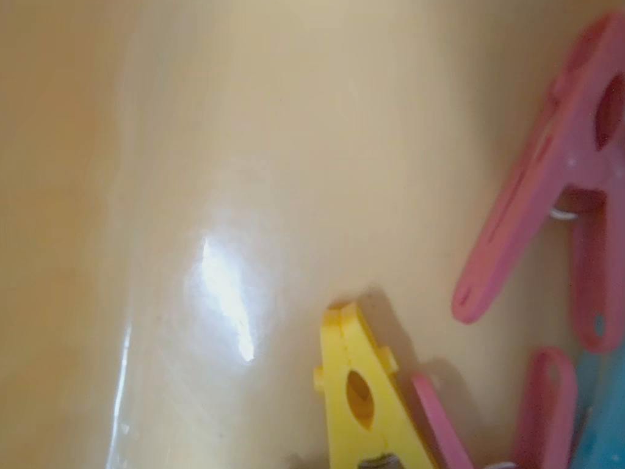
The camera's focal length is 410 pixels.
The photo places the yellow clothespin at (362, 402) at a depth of 8 cm.
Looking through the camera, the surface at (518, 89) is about 8 cm away.
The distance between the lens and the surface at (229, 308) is 9 cm.
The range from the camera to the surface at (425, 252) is 8 cm.
